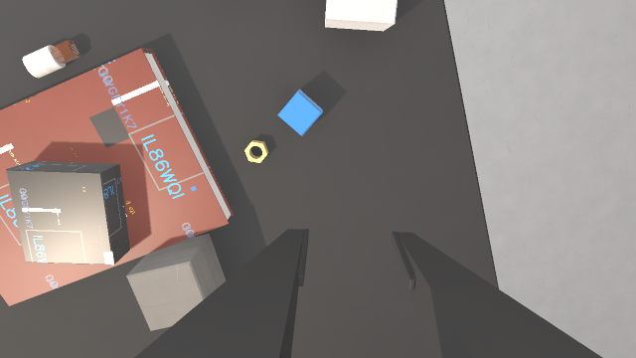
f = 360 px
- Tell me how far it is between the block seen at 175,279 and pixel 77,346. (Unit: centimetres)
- Around 17.2 centimetres.
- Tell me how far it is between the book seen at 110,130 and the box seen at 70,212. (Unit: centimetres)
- Around 6.6 centimetres.
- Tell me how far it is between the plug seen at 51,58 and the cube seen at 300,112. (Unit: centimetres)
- Around 18.7 centimetres.
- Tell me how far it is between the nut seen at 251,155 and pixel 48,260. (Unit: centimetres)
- Around 17.2 centimetres.
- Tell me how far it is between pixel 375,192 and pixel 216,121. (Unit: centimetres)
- Around 14.4 centimetres.
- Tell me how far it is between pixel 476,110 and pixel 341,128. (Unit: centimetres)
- Around 90.6 centimetres.
